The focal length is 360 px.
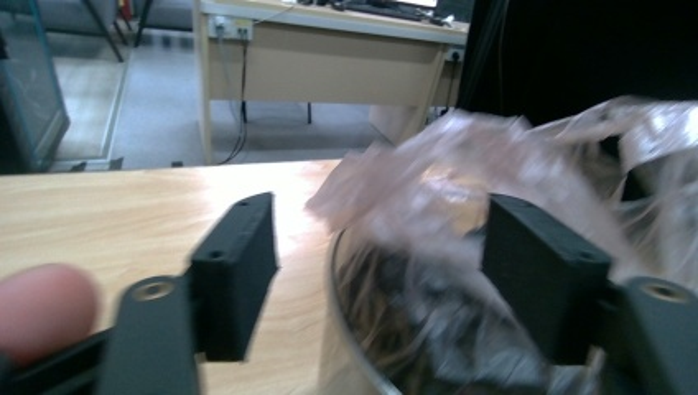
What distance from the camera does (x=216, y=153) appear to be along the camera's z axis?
1831 millimetres

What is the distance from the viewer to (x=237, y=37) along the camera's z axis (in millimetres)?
1427

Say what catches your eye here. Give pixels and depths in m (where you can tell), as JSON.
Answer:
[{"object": "desk", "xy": [330, 56], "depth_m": 1.624}, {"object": "bag", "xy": [461, 173]}]

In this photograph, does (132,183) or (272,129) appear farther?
(272,129)

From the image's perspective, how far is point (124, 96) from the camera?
2.178 metres

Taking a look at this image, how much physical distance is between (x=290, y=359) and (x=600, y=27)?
1247mm

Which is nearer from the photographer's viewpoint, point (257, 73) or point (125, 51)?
point (257, 73)

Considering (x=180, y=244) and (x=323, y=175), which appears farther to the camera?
(x=323, y=175)

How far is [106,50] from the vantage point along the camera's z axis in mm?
2844

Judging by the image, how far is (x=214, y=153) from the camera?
182.5 centimetres

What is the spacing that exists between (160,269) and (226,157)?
5.155 ft

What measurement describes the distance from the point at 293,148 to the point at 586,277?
6.601 ft

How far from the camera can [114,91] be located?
221.1 cm

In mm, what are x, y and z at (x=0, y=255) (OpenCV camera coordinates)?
(-315, 53, 321)

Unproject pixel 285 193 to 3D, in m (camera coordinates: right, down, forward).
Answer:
(-0.086, -0.006, 0.484)

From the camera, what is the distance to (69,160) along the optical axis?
60.66 inches

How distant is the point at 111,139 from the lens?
1745mm

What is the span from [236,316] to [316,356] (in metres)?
0.245
